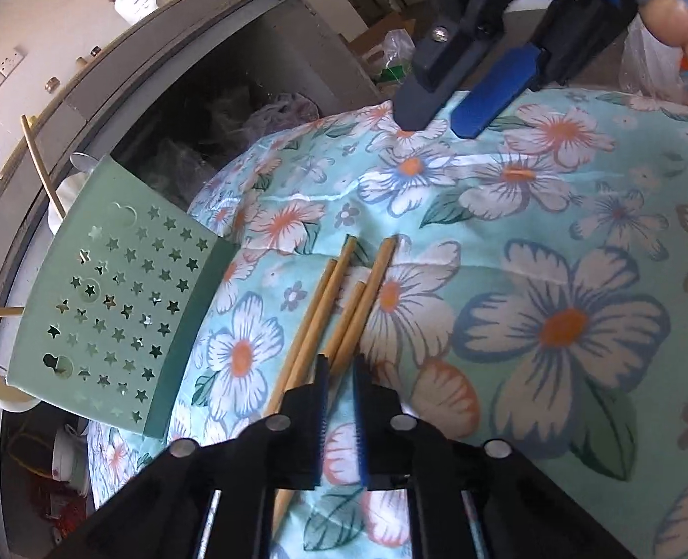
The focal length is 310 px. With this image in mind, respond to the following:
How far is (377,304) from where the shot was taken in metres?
0.130

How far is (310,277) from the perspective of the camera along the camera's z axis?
0.164 meters

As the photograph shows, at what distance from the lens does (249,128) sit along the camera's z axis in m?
0.590

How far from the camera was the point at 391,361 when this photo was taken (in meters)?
0.110

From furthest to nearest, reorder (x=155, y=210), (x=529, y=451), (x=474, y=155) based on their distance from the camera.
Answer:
(x=155, y=210), (x=474, y=155), (x=529, y=451)

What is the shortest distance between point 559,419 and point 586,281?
4.9 cm

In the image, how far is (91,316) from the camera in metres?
0.156

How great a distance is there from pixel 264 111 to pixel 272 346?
613 millimetres

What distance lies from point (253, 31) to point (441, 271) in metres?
0.629

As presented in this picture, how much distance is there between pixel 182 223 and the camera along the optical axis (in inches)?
8.39

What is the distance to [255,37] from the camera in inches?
18.14

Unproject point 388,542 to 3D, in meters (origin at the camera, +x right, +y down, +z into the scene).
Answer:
(0.015, 0.089, 0.075)

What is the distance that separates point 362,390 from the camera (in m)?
0.093

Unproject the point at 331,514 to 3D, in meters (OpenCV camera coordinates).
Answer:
(-0.004, 0.089, 0.092)

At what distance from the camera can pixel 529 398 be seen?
76 mm

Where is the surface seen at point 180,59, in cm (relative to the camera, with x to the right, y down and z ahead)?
(-24.5, -33.6, 32.8)

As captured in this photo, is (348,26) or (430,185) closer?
(430,185)

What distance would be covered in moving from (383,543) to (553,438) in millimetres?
66

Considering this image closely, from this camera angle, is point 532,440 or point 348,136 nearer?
point 532,440

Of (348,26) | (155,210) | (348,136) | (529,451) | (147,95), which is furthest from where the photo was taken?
(348,26)

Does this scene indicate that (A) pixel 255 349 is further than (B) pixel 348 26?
No

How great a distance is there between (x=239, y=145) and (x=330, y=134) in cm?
44.5

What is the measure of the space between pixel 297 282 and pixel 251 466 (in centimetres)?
11.5
